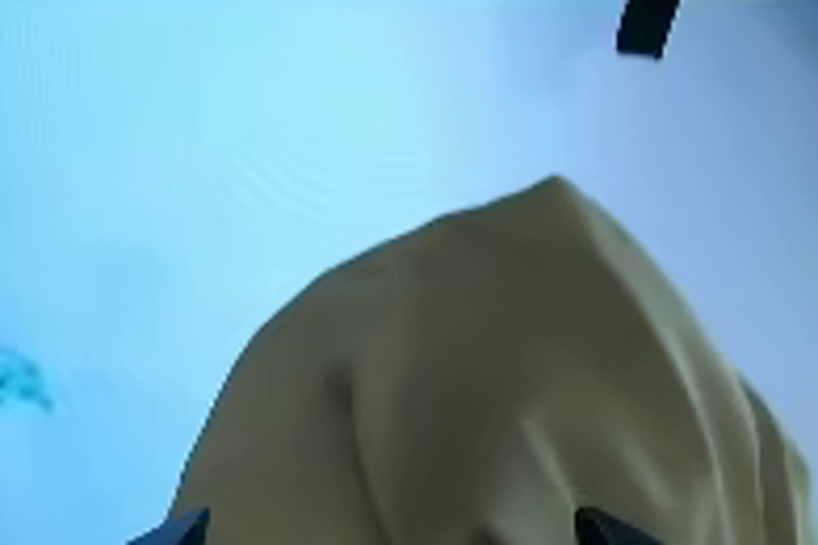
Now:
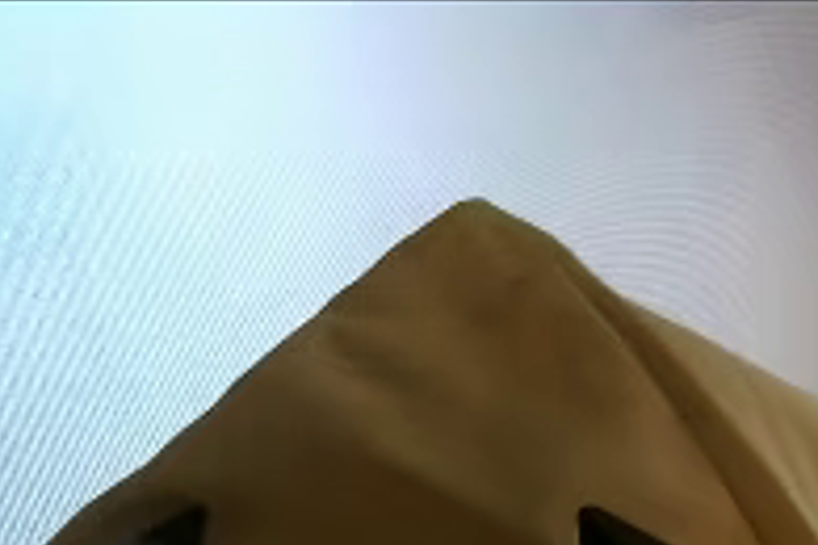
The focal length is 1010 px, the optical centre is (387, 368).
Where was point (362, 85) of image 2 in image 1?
[252, 104]
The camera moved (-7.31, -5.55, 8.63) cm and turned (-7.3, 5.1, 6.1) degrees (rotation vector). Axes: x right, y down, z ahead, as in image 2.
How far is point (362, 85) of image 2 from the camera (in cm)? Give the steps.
In image 1: (252, 104)
Lens distortion: small
Corrected for the turn = (252, 104) rotated by (7.3, -5.1, -6.1) degrees = (115, -23)
Disparity in x = 115 - 362 = -247 px
Pixels from centre = 115 - 387 = -272 px
Depth = (focal length * move right - pixels from centre * move ahead) / disparity = (1010 * (-7.31) - (-272) * 8.63) / (-247) = (-7383.1 - (-2347.36)) / (-247) = -5035.74 / (-247) = 20.4 cm
